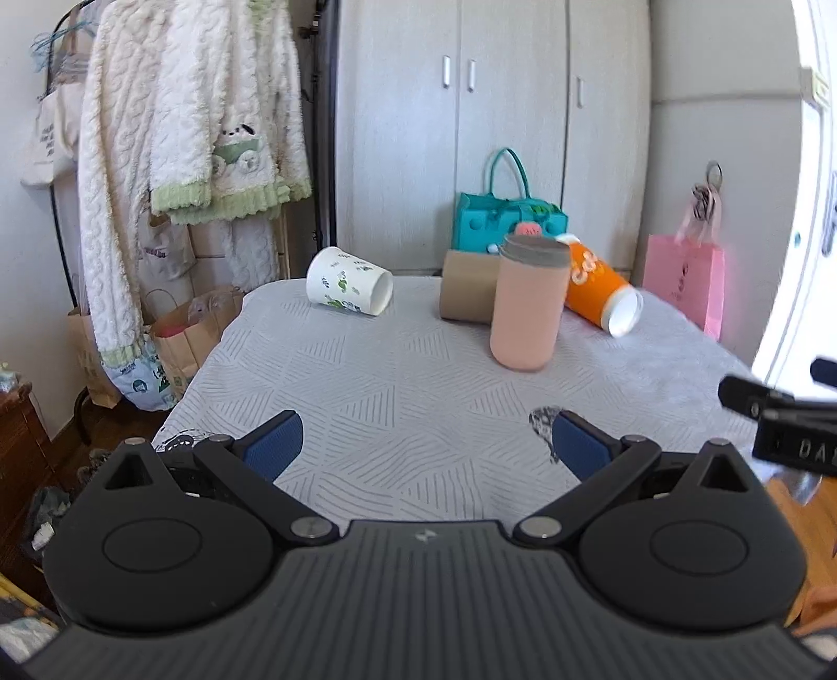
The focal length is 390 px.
how long is the white leaf-print paper cup at column 341, row 279 actually, not in the image
[centimeters] Tell me briefly. About 9.9 centimetres, I think.
How about the white leaf-print paper cup at column 341, row 279, does it exceed 9 centimetres across? no
From where this photo was taken, how far away is the pink bag at column 684, row 268? [centimeters] Tell me briefly. 93.3 centimetres, roughly.
Tell me which of the teal bag at column 486, row 218 and the orange cup at column 600, row 296 sits nearer to the lens. Answer in a sentence. The orange cup is closer to the camera.
